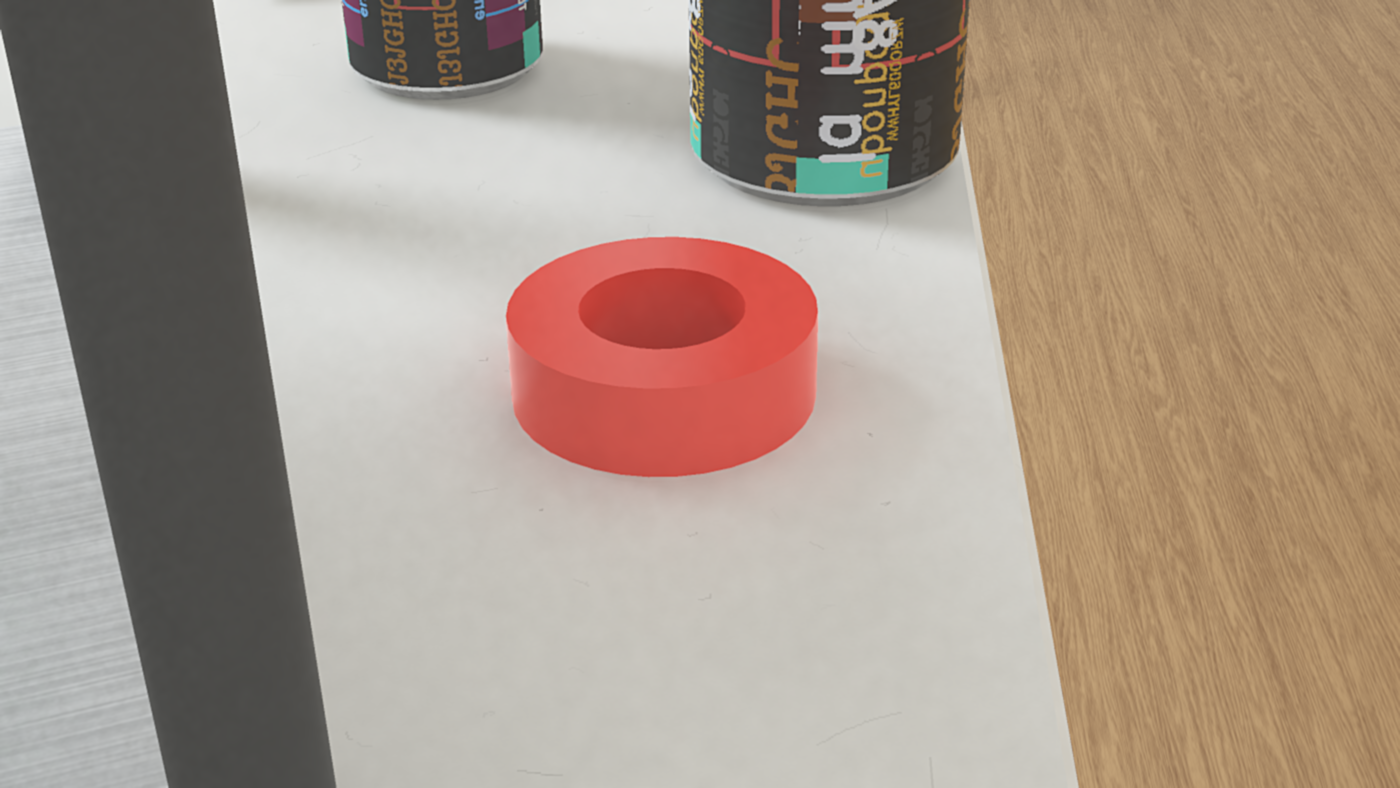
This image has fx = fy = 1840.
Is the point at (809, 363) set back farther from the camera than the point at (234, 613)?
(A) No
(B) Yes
B
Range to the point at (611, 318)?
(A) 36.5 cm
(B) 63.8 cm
A
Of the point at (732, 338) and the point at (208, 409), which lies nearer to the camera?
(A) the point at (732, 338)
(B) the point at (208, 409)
B
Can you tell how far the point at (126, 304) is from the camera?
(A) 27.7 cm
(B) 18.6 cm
B
